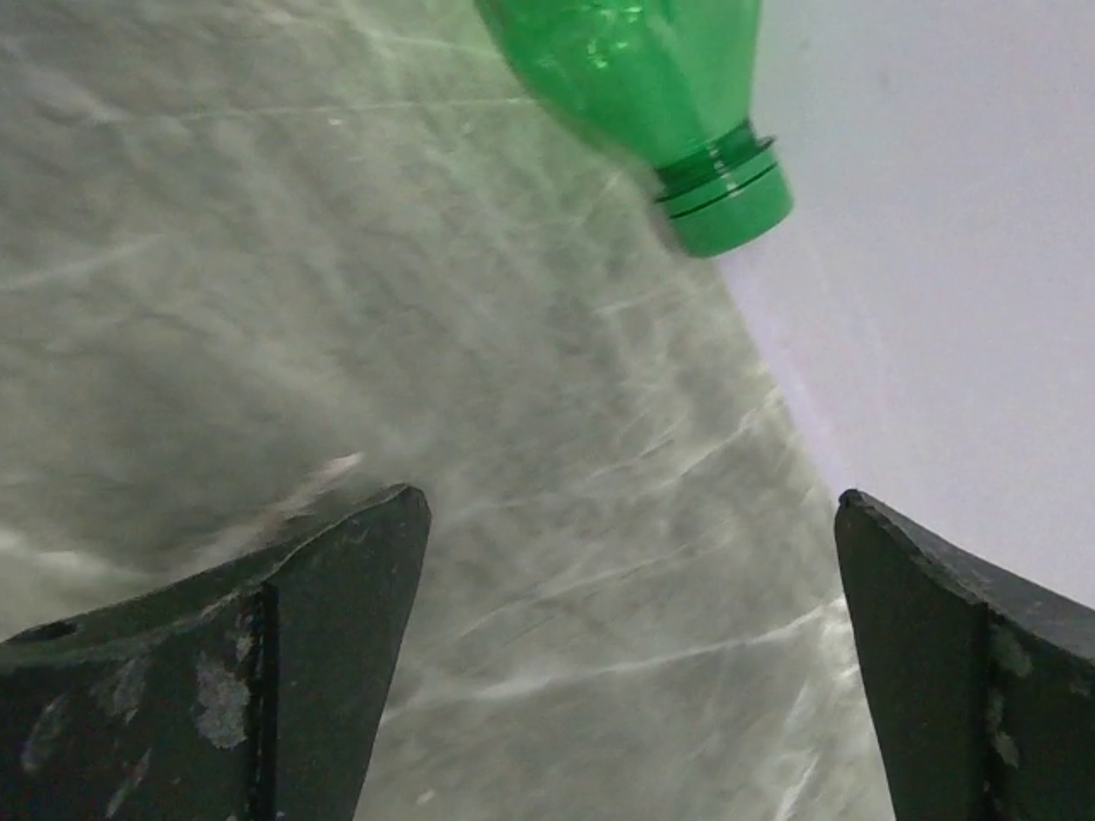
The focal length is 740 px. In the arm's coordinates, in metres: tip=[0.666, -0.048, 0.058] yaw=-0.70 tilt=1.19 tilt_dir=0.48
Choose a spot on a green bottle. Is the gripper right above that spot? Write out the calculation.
Green bottle: pixel (637, 64)
Spot straight below the gripper: (532, 504)
Error right in the image ≈ -0.001 m
Error up in the image ≈ 0.096 m
Image right, in the arm's axes = (cos(yaw), sin(yaw)) = (cos(-0.70), sin(-0.70)) = (0.765, -0.644)
Image up, in the arm's axes = (-sin(yaw), cos(yaw)) = (0.644, 0.765)
Move = error right × image right + error up × image up = -0.001 × (0.765, -0.644) + 0.096 × (0.644, 0.765) = (0.061, 0.074) m
Goal = tip + move = (0.666, -0.048) + (0.061, 0.074) = (0.727, 0.026) m
Length of the move = √(0.061² + 0.074²) = 0.096 m
Lined up (within 0.02 m)? 0.096 ≥ 0.02, so no
